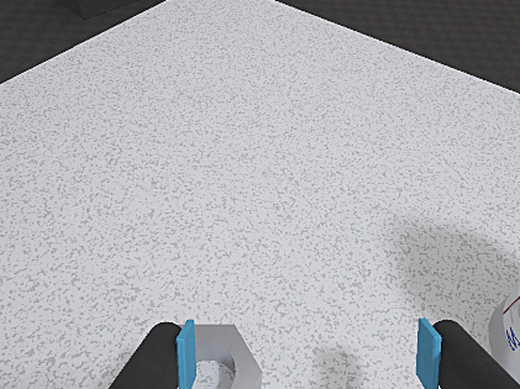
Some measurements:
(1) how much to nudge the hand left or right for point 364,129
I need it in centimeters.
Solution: 4.7 cm to the right
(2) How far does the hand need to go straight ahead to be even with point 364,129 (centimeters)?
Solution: about 16.7 cm
